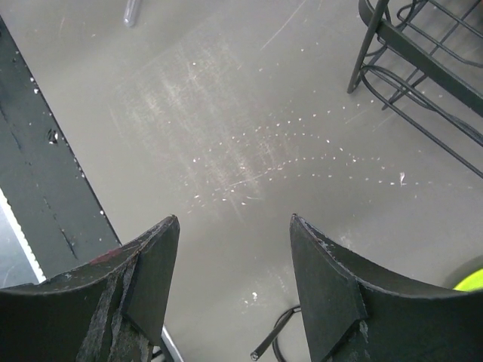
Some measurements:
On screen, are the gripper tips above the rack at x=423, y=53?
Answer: No.
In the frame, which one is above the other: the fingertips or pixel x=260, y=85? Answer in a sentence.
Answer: In the frame, pixel x=260, y=85 is above the fingertips.
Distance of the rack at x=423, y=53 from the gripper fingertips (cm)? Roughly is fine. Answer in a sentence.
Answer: Measured at the fingertips, my distance to the rack is 13 cm.
